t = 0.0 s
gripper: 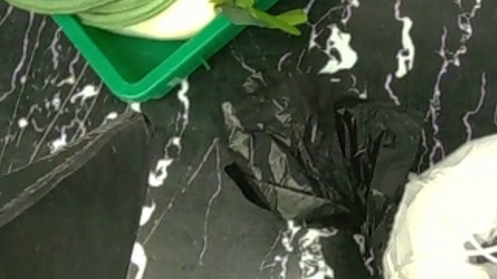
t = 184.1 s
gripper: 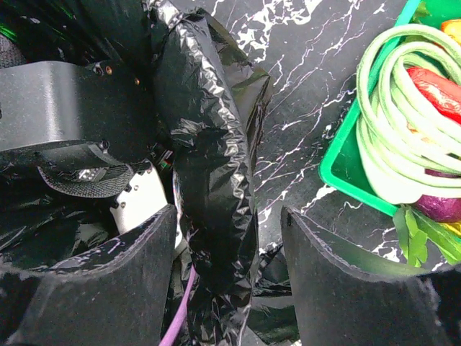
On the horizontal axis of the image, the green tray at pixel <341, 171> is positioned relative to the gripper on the right.
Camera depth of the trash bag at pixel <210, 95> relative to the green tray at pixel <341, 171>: closer.
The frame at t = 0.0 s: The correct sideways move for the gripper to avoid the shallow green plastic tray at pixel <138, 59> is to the right.
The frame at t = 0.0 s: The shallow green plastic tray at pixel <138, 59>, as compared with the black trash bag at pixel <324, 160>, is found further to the left in the image.
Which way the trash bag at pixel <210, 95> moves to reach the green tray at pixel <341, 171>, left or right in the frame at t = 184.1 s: right.
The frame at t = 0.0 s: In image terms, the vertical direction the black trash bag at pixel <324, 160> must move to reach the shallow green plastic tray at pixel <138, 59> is up.
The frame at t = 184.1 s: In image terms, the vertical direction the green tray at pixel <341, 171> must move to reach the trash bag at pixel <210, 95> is up.
